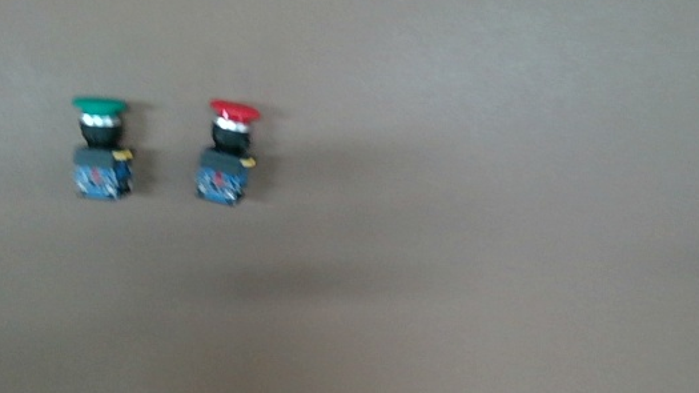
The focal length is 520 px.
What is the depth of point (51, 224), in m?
0.45
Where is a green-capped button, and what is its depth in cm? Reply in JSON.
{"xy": [104, 107], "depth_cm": 39.9}
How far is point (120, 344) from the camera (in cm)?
48.4
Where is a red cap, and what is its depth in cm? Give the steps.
Position in the image: (244, 113)
Opposite edges: (211, 105), (259, 117)
Size in the image = √((259 - 211)² + (117 - 105)²) = 49 px
Actual size ≈ 3.7 cm
Depth = focal length · actual size / size in the image = 520 · 3.7 / 49 = 39.3 cm
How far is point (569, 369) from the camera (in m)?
0.47
